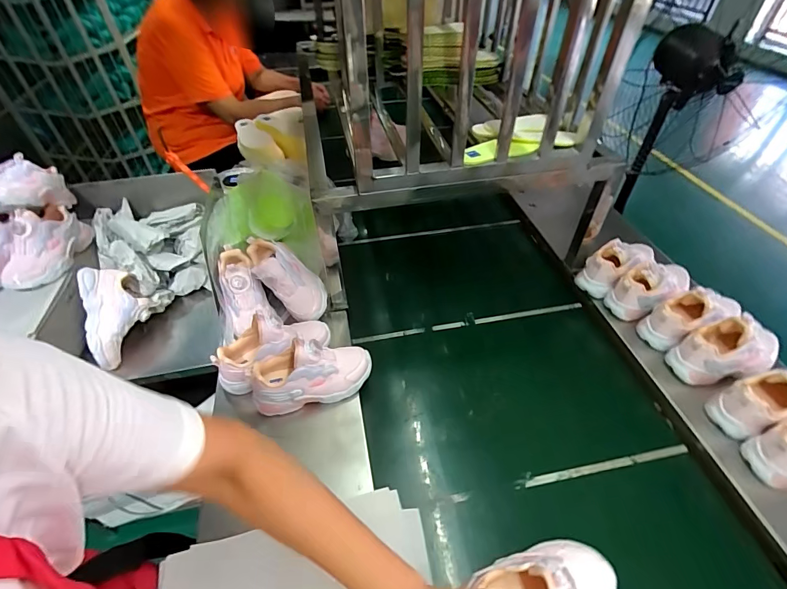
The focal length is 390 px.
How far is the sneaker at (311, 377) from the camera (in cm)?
62.5
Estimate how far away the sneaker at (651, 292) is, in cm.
75.7
